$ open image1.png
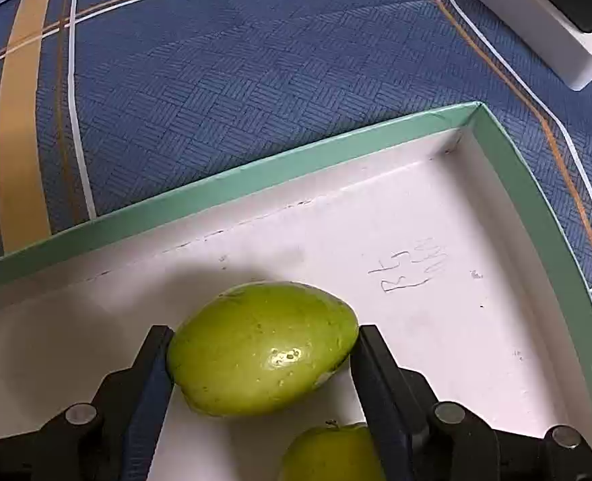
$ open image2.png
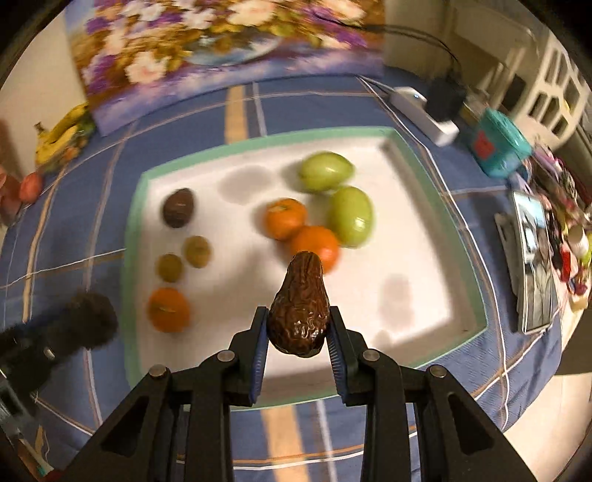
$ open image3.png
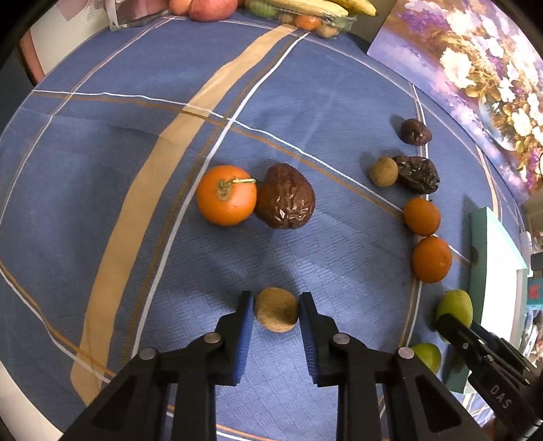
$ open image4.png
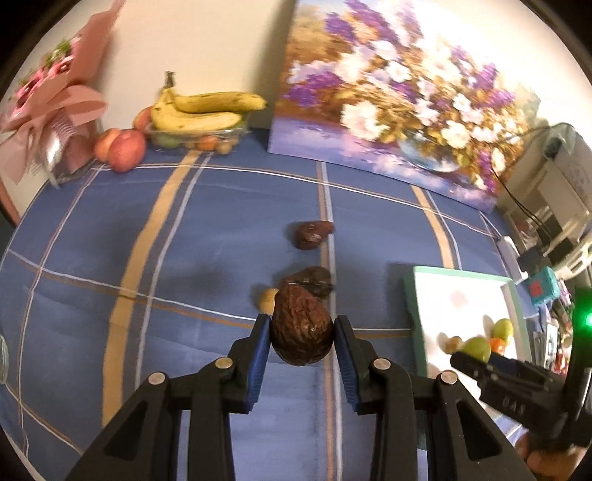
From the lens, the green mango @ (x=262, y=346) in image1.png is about 9.7 centimetres away.
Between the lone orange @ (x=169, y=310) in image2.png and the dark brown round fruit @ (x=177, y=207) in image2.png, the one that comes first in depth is the lone orange.
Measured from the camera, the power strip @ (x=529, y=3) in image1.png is 16.4 centimetres away.
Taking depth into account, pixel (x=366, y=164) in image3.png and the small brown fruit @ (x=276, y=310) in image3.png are 14.4 centimetres apart.
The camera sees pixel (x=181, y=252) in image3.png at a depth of 12.5 centimetres.
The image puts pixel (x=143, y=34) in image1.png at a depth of 17.7 centimetres.
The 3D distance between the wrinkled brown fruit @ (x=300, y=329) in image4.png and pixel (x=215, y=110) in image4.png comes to 38.5 centimetres.
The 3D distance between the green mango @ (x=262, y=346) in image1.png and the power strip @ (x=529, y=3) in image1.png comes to 20.9 centimetres.
